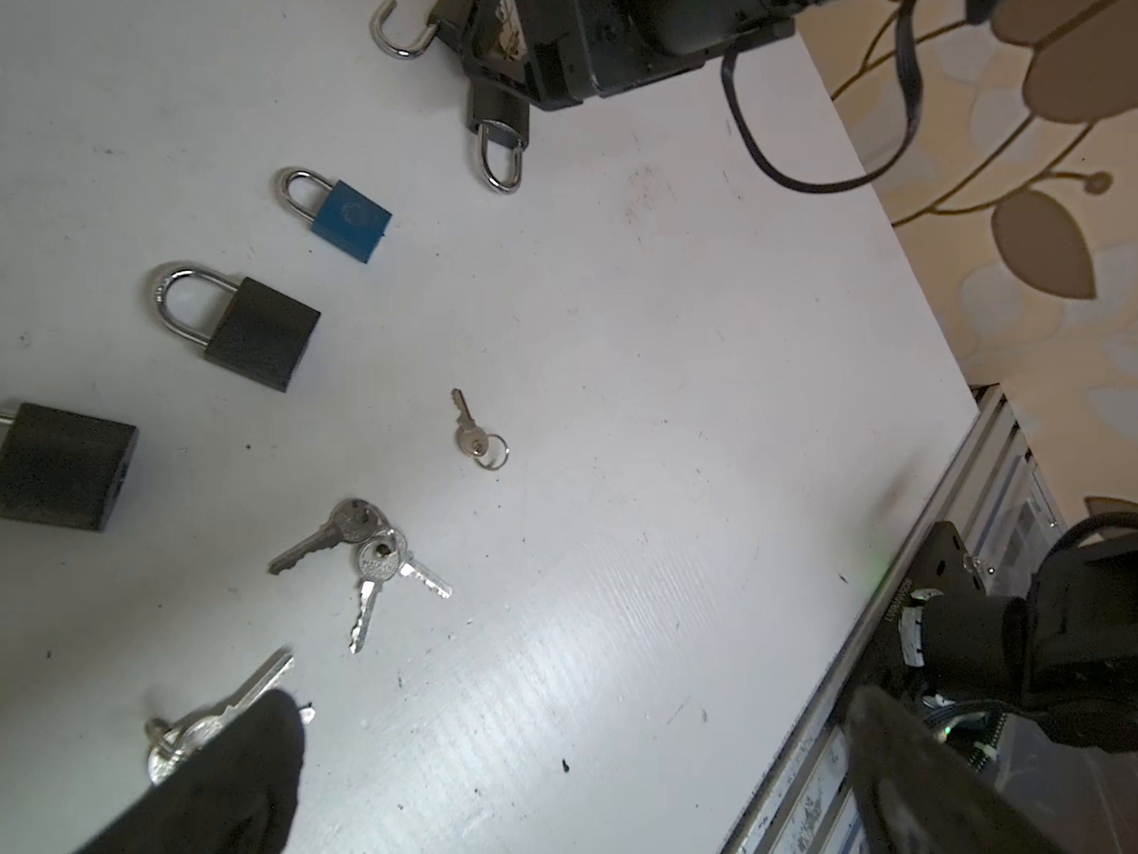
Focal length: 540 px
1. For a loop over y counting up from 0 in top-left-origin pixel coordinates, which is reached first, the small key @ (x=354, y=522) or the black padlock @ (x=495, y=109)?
The black padlock.
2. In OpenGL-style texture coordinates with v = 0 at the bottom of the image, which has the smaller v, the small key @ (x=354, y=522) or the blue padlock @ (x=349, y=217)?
The small key.
